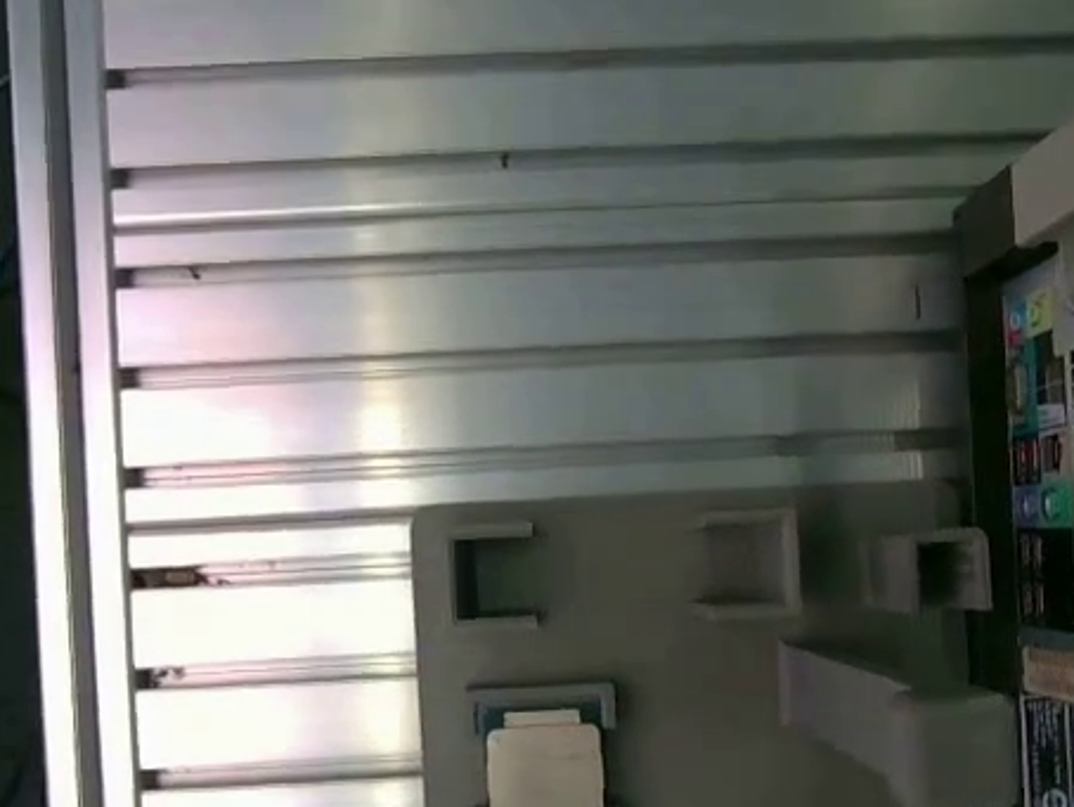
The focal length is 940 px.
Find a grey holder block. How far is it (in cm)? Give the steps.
Position in the image: (933, 569)
Edge pixels: (862, 572), (987, 568)
Span in the image = √((987 - 862)² + (572 - 568)²) = 125 px
Physical span ≈ 4.7 cm
Depth = focal length × physical span / span in the image = 940 × 4.7 / 125 = 35.3 cm
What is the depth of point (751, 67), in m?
0.371
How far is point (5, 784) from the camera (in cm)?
113.9
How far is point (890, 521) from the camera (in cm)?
36.8
